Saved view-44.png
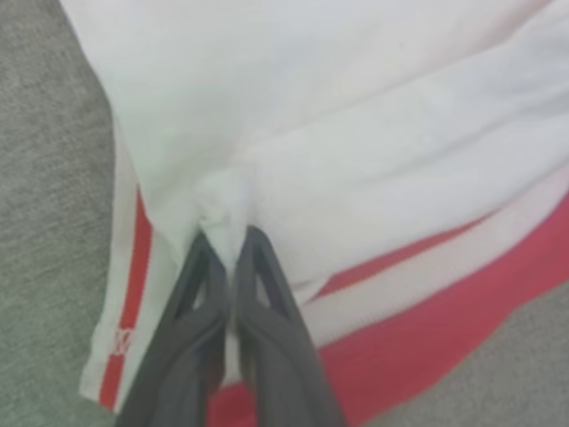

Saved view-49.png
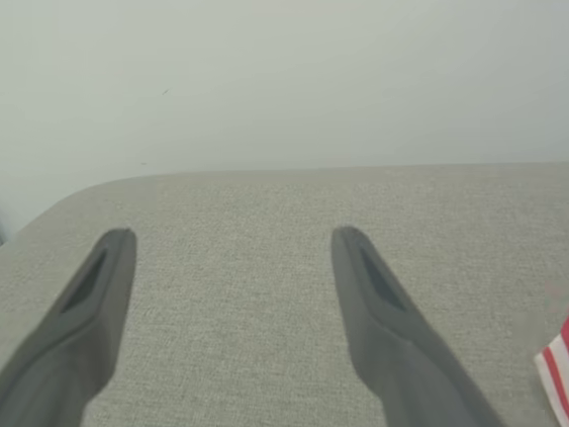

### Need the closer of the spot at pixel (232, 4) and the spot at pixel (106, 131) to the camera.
spot at pixel (232, 4)

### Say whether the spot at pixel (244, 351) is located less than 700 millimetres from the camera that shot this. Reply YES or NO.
YES

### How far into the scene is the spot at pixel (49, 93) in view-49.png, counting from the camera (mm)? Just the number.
745

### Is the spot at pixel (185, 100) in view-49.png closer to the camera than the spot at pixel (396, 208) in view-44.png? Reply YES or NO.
NO

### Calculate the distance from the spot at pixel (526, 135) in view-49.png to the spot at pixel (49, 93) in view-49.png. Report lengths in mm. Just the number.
690

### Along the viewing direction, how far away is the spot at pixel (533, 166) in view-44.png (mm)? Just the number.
125

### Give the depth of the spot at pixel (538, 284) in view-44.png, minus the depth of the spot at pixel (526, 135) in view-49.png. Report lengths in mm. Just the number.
-513

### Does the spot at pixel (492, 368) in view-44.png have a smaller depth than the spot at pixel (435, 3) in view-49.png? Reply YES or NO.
YES

